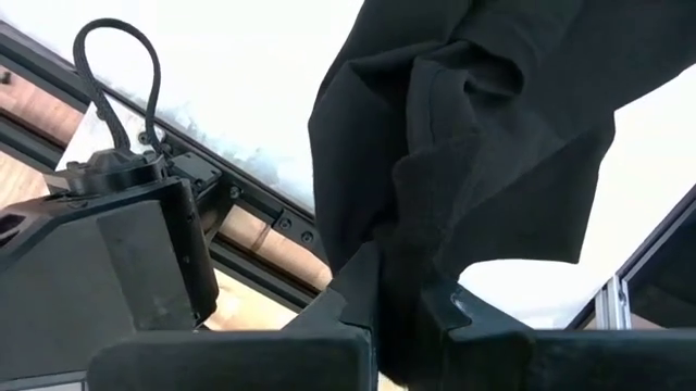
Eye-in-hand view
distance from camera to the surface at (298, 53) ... 26.1 centimeters
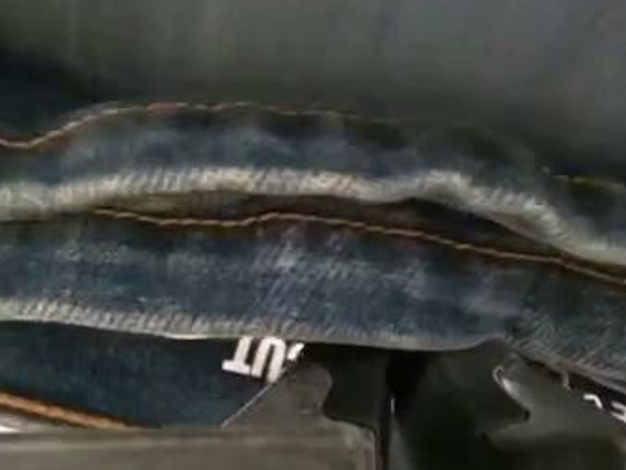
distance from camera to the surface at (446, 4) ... 9.2 centimeters
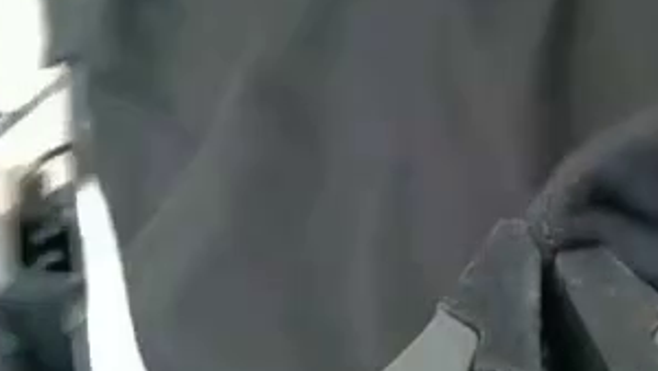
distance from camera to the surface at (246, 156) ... 33.4 centimeters
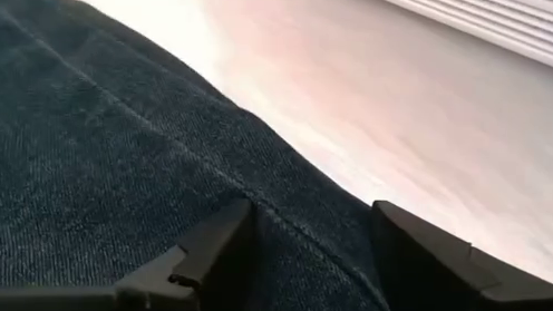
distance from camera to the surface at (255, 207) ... 11.0 centimeters
